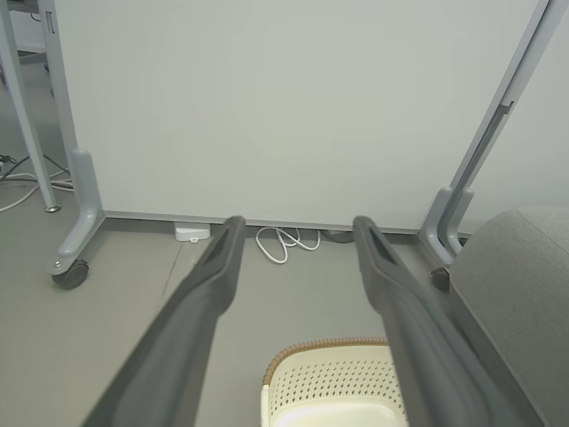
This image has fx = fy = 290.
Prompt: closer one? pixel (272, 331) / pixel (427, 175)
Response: pixel (272, 331)

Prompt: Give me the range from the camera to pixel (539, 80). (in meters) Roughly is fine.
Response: 0.65m

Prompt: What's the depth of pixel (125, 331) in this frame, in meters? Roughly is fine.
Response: 0.59m

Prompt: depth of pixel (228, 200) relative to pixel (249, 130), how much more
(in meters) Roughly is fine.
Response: 0.10m

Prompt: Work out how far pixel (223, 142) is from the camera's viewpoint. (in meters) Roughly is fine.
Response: 0.69m

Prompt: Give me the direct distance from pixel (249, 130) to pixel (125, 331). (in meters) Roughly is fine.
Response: 0.49m

